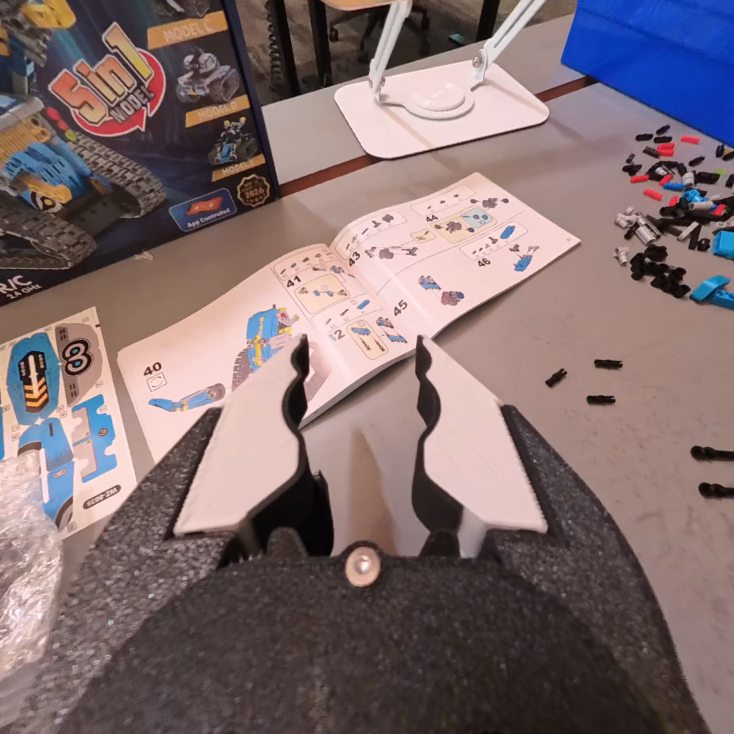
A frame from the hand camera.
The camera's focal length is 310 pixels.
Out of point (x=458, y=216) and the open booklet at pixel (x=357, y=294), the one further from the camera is point (x=458, y=216).
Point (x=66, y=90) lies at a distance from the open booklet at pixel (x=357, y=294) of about 8.0 in.
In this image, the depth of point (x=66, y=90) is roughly 6.9 in.
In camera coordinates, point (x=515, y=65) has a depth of 16.4 in.
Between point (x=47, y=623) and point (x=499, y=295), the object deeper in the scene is point (x=499, y=295).
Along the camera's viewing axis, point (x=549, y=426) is 7.8 in out.
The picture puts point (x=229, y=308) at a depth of 9.4 in.
